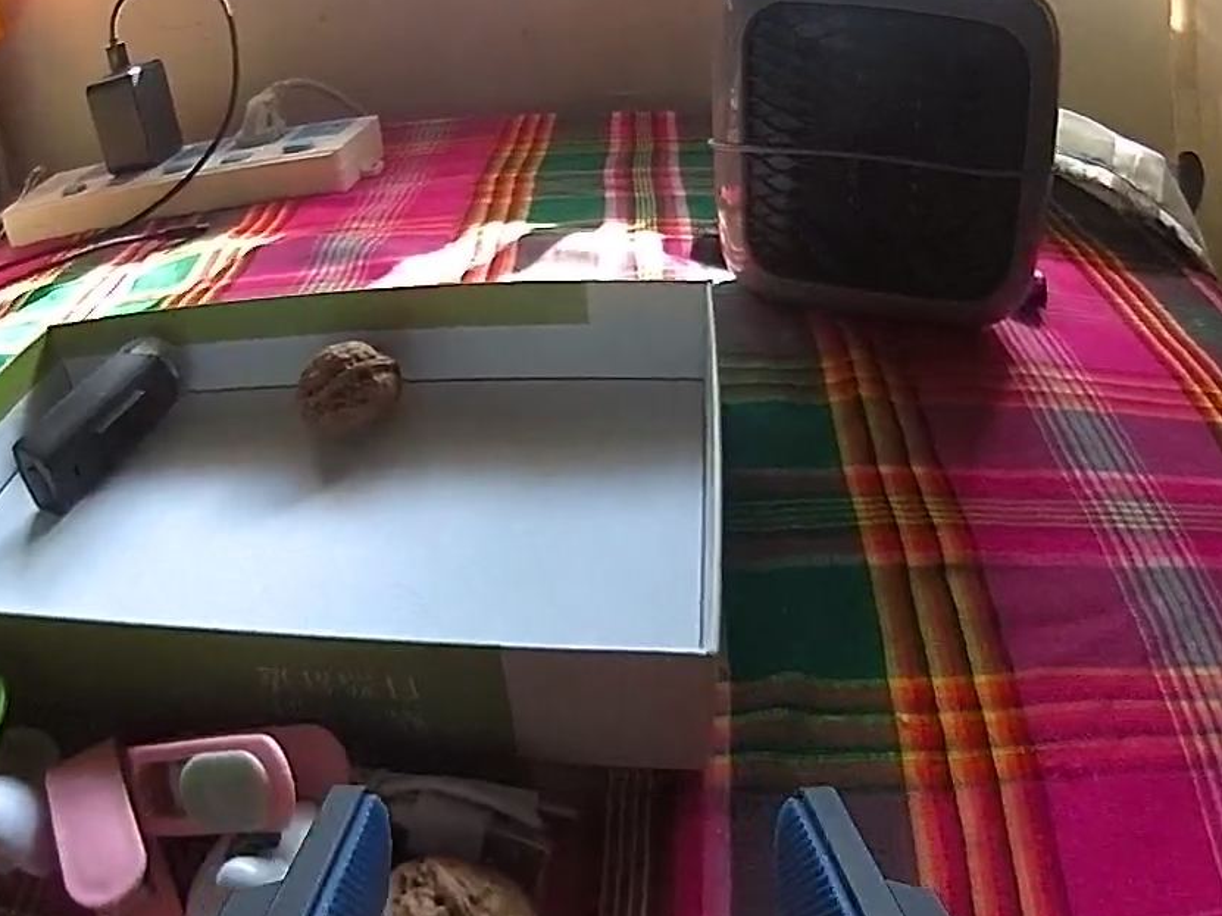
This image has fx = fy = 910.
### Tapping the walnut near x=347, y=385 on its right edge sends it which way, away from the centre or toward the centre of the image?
away from the centre

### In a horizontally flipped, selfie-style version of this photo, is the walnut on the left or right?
right

